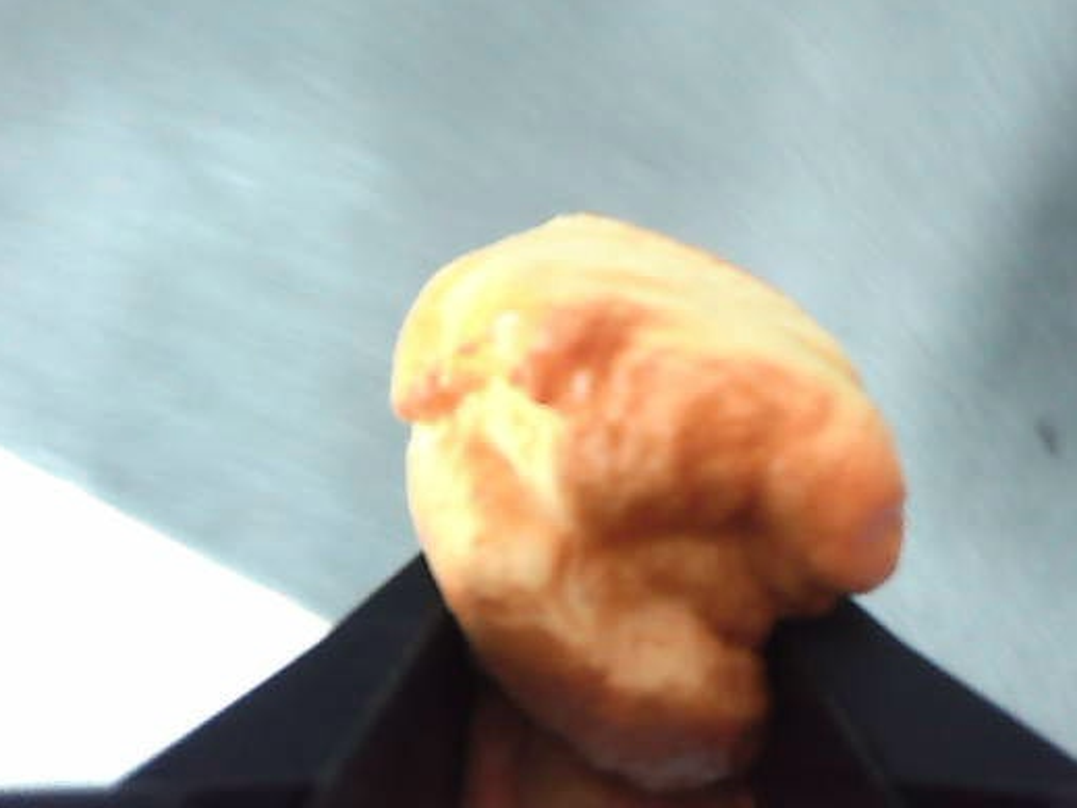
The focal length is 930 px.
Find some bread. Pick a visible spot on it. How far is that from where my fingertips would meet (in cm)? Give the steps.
Where the fingertips would meet: at (609, 531), depth ~ 12.3 cm
Bread: at (652, 464), depth ~ 7.8 cm
Forward = object depth - fingertip depth = 7.8 - 12.3 = -4.5 cm
Right of the fingertips ~ 0.3 cm
Down from the fingertips ~ -1.6 cm
Total distance = sqrt(forward**2 + right**2 + down**2) = sqrt((-4.5)**2 + 0.3**2 + (-1.6)**2) = 4.8 cm
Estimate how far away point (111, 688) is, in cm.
36.9
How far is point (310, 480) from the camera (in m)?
0.335
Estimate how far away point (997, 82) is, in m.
0.243
